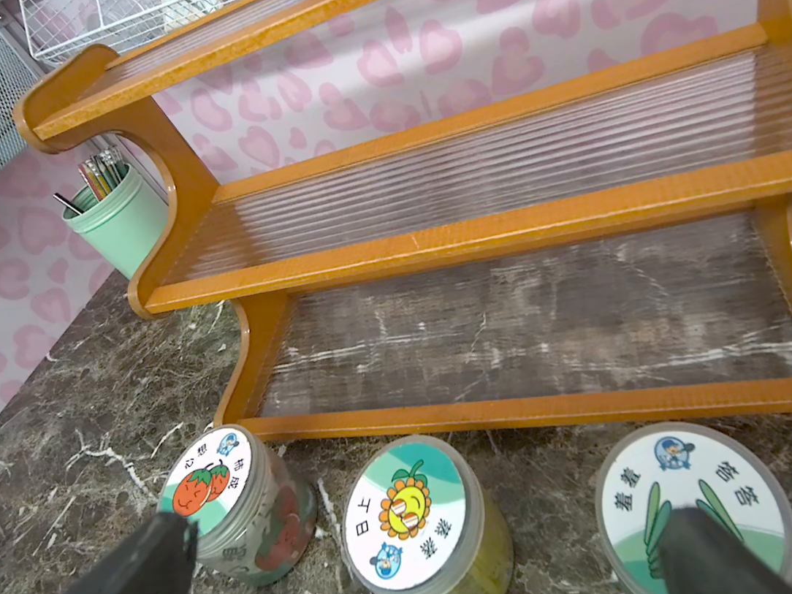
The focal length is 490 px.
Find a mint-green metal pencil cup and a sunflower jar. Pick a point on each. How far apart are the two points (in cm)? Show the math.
Mint-green metal pencil cup: at (120, 223), depth ≈ 64.4 cm
Sunflower jar: at (427, 543), depth ≈ 27.4 cm
Gap across the image ≈ 44.1 cm
Depth gap = 64.4 - 27.4 = 37.0 cm
Straight-line distance = √(gap across the image² + depth gap²) = √(44.1² + 37.0²) = 57.6 cm
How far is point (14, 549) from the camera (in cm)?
51.1
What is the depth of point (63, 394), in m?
0.66
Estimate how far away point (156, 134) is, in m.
0.43
